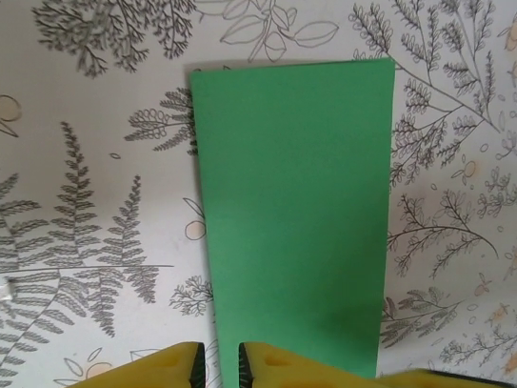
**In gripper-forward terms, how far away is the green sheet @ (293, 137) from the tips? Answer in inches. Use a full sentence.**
The approach-axis offset between the TCP and the green sheet @ (293, 137) is 3.1 in.

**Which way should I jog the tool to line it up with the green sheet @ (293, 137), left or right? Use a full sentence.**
With the gripper as reference, the green sheet @ (293, 137) sits to the right.

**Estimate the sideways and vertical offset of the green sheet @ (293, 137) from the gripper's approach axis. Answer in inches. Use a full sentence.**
Aligning the claw with the green sheet @ (293, 137) in the gripper frame takes 1.1 in right and 1.5 in up.

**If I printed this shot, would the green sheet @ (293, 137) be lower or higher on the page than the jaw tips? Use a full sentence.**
The green sheet @ (293, 137) is higher in the shot.

